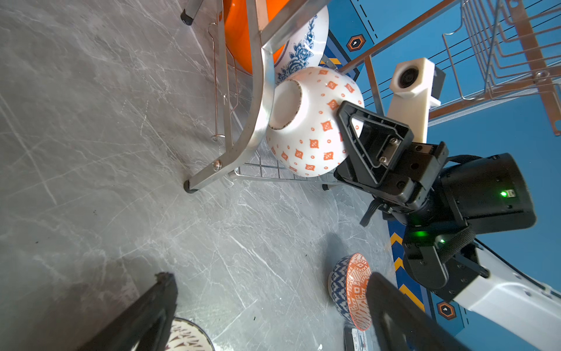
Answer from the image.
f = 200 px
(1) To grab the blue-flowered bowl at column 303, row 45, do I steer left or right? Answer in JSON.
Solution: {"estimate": "right"}
